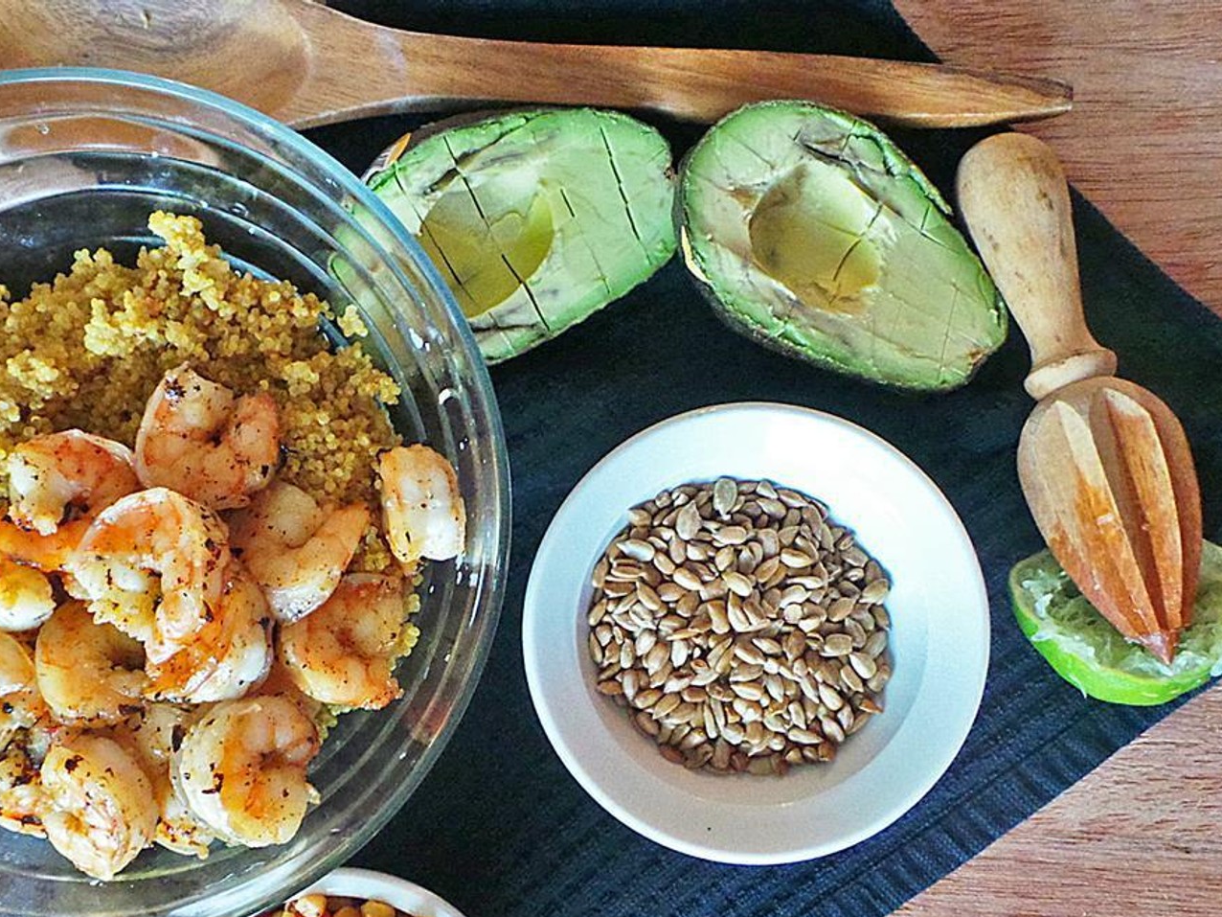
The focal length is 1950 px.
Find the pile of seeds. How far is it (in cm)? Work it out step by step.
Position in the image: (739, 628)
Endpoints: (616, 538), (869, 717)
Span in the image = sqrt((869 - 616)**2 + (717 - 538)**2) = 310 px
Real span ~ 9.1 cm
Depth = focal length * real span / span in the image = 1950 * 9.1 / 310 = 57.2 cm
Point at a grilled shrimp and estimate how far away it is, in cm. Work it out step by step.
Position in the image: (153, 568)
Endpoints: (151, 489), (155, 662)
Span in the image = sqrt((155 - 151)**2 + (662 - 489)**2) = 173 px
Real span ~ 4.2 cm
Depth = focal length * real span / span in the image = 1950 * 4.2 / 173 = 47.3 cm
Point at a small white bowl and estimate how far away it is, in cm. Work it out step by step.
Position in the image: (911, 605)
Endpoints: (607, 808), (923, 475)
Span in the image = sqrt((923 - 607)**2 + (808 - 475)**2) = 459 px
Real span ~ 13.2 cm
Depth = focal length * real span / span in the image = 1950 * 13.2 / 459 = 56.1 cm
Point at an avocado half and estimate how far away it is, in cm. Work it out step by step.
Position in the image: (835, 247)
Endpoints: (697, 145), (984, 358)
Span in the image = sqrt((984 - 697)**2 + (358 - 145)**2) = 357 px
Real span ~ 10.1 cm
Depth = focal length * real span / span in the image = 1950 * 10.1 / 357 = 55.2 cm
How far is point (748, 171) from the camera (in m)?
0.547
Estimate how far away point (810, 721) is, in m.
0.574
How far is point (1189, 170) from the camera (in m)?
0.602
